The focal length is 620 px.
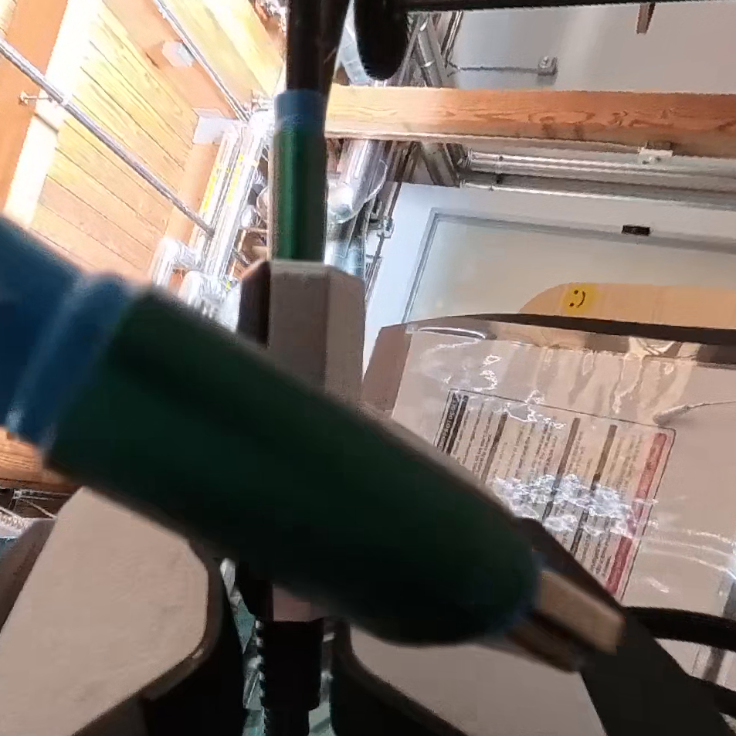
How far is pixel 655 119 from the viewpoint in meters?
2.93

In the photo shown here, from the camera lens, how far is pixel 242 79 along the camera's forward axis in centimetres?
326.6

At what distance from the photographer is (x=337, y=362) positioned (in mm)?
101

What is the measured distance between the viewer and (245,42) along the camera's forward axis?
310.1 cm

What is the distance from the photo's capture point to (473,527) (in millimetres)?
56

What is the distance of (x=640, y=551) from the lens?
43.6 cm

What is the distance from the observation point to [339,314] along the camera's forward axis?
102 mm

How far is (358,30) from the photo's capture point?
6.672 feet
